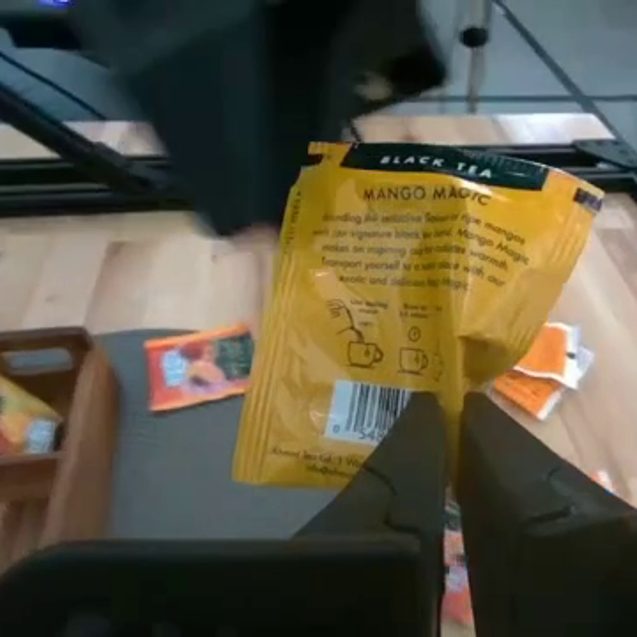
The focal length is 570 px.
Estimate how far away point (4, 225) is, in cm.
52.2
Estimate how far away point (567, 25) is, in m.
3.58
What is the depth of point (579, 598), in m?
0.05
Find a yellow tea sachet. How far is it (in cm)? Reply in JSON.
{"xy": [420, 319], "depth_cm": 11.0}
